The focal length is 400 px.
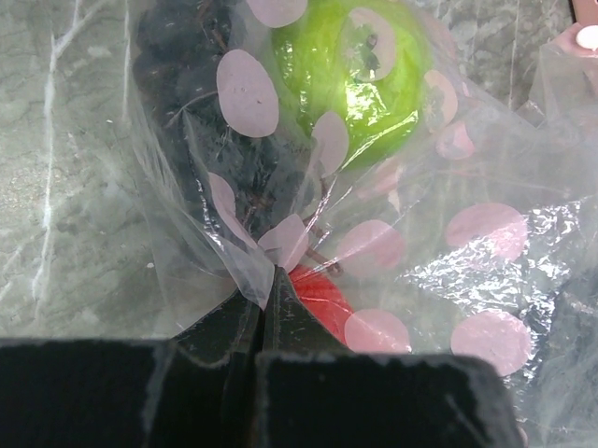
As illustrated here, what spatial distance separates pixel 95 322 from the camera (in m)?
0.18

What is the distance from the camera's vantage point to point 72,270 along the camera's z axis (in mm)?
174

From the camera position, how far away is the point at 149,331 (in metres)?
0.19

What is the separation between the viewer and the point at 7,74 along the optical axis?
16.1 cm

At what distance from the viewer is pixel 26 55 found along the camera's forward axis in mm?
163

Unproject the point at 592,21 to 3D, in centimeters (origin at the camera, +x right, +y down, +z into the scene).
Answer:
(22.6, -15.5, 31.4)

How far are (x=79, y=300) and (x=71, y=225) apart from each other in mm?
34

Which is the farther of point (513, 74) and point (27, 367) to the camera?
point (513, 74)

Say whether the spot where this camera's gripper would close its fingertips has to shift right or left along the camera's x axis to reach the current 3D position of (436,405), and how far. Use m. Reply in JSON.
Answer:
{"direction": "right", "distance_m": 0.021}

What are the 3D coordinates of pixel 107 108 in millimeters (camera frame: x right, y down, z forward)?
(-86, -52, 178)

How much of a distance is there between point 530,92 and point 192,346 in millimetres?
326

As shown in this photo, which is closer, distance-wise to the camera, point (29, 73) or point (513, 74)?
point (29, 73)

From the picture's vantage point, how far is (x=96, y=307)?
17.9 cm

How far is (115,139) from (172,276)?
2.71 inches

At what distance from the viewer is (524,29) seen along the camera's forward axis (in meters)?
0.30

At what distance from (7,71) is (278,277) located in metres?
0.14

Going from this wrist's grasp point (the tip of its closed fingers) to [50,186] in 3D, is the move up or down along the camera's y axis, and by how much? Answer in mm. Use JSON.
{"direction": "up", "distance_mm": 35}

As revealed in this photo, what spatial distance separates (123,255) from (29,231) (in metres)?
0.04

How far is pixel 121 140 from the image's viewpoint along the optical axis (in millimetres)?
181

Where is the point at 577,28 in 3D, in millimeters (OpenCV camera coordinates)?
(220, -155, 322)

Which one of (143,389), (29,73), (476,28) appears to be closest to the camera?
(143,389)

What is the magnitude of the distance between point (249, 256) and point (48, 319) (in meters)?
0.10

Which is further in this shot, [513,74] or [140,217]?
[513,74]

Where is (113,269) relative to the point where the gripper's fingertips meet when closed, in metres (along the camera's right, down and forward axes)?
(-0.075, 0.002, 0.033)

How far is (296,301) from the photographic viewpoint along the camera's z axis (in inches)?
4.17

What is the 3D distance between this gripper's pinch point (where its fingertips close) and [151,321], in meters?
0.08

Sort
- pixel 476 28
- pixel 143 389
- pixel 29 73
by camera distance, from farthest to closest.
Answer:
1. pixel 476 28
2. pixel 29 73
3. pixel 143 389
